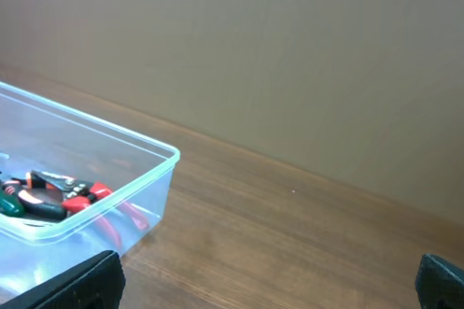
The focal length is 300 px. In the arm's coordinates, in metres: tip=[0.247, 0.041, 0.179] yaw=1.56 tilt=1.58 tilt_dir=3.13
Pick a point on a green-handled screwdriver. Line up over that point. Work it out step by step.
Green-handled screwdriver: at (4, 203)
Going straight down, the gripper lands: below the image
Gap right in the image ≈ -0.251 m
Gap up in the image ≈ 0.199 m
Image right, in the arm's axes = (cos(yaw), sin(yaw)) = (cos(1.56), sin(1.56)) = (0.011, 1.000)
Image up, in the arm's axes = (-sin(yaw), cos(yaw)) = (-1.000, 0.011)
Move = gap right × image right + gap up × image up = -0.251 × (0.011, 1.000) + 0.199 × (-1.000, 0.011) = (-0.202, -0.249) m
Goal = tip + move = (0.247, 0.041) + (-0.202, -0.249) = (0.045, -0.208) m
Length of the move = √((-0.202)² + (-0.249)²) = 0.321 m
Lined up before the move (within 0.02 m)? 0.321 ≥ 0.02, so no
